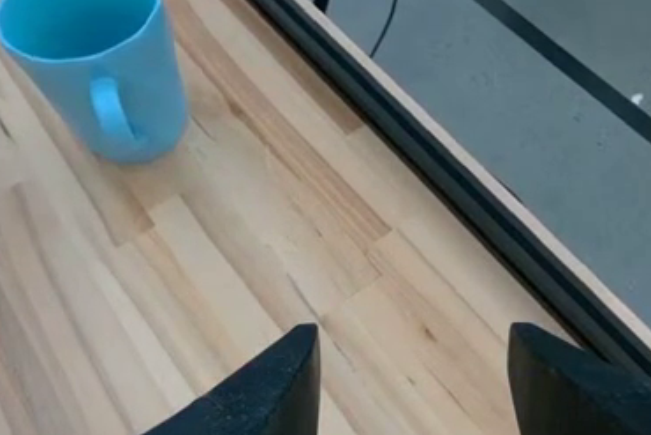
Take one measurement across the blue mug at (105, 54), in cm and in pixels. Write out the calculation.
Real size ≈ 8.2 cm
Edge pixels: (50, 101), (163, 7)
Size in the image = sqrt((163 - 50)^2 + (101 - 7)^2) = 147 px
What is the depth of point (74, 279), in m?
0.338
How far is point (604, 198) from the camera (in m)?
1.439
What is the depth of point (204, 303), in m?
0.333
